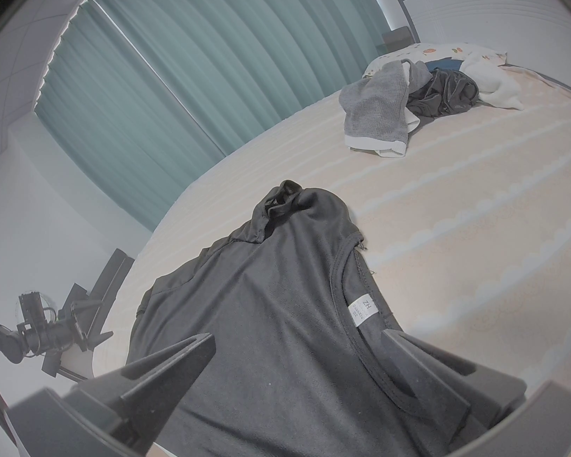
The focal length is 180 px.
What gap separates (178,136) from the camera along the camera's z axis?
1452 millimetres

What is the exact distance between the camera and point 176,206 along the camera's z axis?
3.686 feet

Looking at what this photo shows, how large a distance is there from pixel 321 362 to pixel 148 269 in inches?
28.64

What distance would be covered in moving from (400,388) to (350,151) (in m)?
0.37

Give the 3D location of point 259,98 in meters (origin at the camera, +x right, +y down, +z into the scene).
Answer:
(-0.207, -1.034, 1.277)

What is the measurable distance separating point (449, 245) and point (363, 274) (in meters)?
0.09

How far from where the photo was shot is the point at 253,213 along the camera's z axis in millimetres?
302

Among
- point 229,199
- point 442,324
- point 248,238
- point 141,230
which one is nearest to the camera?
point 442,324

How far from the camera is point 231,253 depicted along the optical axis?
1.002 ft

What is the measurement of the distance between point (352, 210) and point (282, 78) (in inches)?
57.74

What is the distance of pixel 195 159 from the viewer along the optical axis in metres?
1.62

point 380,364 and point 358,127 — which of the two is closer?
point 380,364

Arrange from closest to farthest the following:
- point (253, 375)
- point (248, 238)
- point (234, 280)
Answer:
point (253, 375), point (234, 280), point (248, 238)

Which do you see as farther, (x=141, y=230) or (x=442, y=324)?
(x=141, y=230)

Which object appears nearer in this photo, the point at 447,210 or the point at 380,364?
the point at 380,364

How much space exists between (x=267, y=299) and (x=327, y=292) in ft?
0.24

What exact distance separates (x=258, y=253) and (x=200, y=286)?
132 millimetres

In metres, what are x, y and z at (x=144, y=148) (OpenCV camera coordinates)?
(-1.406, -0.824, 1.489)

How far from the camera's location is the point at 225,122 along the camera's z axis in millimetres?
1401

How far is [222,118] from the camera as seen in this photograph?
1.38 metres

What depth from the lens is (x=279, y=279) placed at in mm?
210

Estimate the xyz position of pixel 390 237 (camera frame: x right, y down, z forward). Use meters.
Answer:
(0.110, 0.008, 0.174)

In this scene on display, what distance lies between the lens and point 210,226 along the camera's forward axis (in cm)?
46.3
